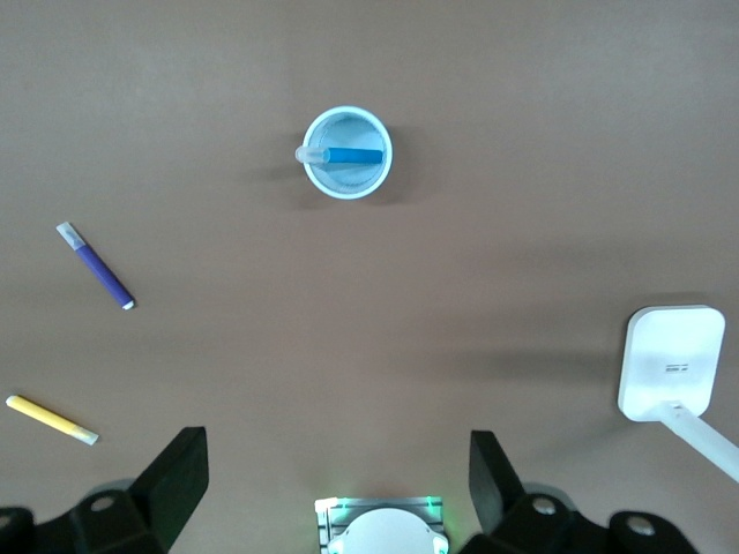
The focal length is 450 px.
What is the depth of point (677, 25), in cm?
49.5
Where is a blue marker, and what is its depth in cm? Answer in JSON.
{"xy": [71, 236], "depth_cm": 56.7}
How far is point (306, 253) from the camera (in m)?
0.577
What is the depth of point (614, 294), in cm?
58.8
